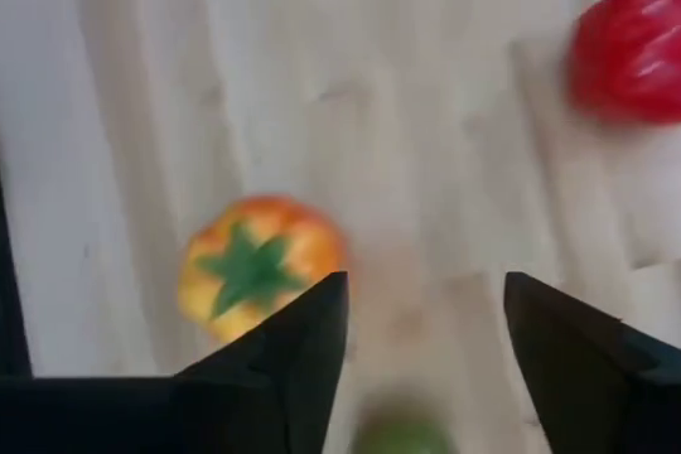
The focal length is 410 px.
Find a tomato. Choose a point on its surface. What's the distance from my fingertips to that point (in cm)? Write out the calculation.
Where the fingertips would meet: pixel (437, 294), depth ≈ 10.9 cm
Tomato: pixel (256, 267), depth ≈ 18.2 cm
Forward = object depth − fingertip depth = 18.2 − 10.9 = 7.3 cm
Right of the fingertips ≈ -7.3 cm
Down from the fingertips ≈ 0.1 cm
Distance = √(forward² + right² + down²) = √(7.3² + (-7.3)² + 0.1²) = 10.3 cm
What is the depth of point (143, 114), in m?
0.248
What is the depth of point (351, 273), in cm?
24.5
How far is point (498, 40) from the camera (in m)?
0.253
